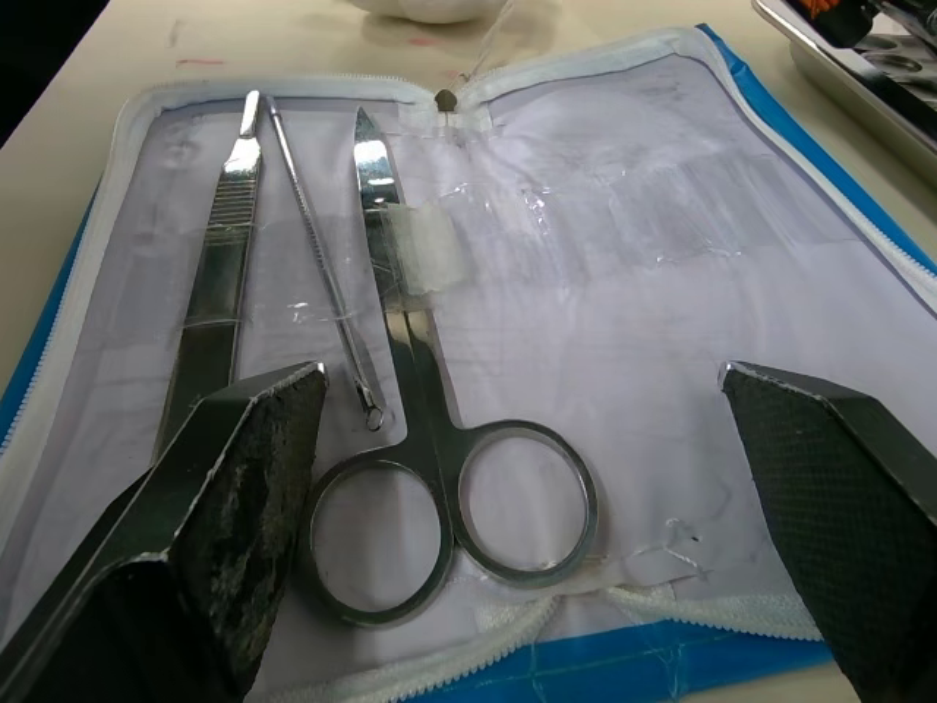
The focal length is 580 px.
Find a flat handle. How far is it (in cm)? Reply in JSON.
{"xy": [218, 286], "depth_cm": 11.6}
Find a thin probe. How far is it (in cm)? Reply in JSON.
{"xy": [325, 270], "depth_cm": 12.0}
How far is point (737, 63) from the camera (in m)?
0.186
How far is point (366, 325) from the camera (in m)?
0.112
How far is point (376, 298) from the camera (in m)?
0.116
